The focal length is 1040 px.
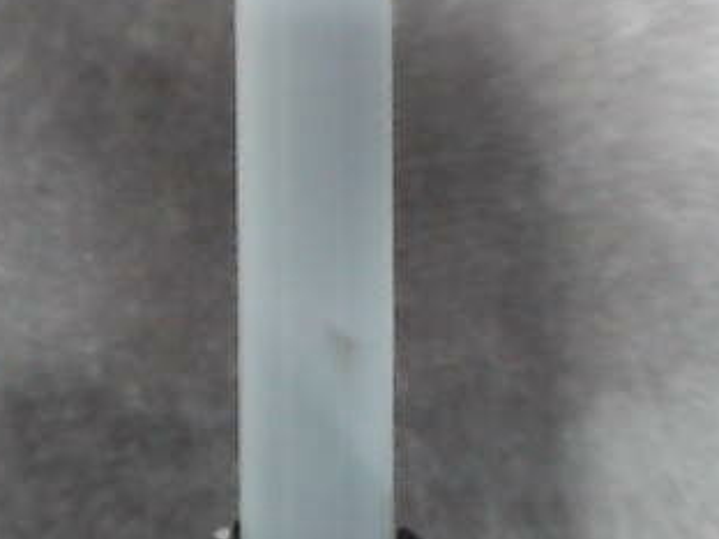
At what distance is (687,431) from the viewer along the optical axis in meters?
0.171

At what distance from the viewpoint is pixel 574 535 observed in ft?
0.538

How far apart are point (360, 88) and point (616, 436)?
3.24 inches

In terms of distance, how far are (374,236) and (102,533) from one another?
0.070 metres

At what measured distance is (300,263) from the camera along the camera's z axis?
11.3 centimetres

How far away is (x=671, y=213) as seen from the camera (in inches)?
7.09

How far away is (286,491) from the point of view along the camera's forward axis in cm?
11.3

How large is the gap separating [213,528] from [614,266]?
0.257ft

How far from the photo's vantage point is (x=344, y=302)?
114 mm

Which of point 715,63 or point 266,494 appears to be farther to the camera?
point 715,63

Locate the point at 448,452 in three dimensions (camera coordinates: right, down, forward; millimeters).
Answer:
(14, 29, 164)

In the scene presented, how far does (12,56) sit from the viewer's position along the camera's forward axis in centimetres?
17.1

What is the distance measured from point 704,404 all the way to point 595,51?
6.3 cm

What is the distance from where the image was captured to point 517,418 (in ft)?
0.549

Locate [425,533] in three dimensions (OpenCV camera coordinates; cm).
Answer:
(1.0, 4.1, 16.0)

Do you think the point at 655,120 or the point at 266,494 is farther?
the point at 655,120

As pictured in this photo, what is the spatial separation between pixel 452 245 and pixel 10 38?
7.9cm

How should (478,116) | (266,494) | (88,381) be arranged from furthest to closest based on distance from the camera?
(478,116), (88,381), (266,494)

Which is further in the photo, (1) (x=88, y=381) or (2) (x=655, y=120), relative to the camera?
(2) (x=655, y=120)

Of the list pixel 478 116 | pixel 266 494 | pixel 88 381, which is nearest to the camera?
pixel 266 494

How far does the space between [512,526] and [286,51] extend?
8.6cm

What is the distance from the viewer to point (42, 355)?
15.9 cm

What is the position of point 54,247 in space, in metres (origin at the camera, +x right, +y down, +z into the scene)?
(-0.048, -0.003, 0.163)
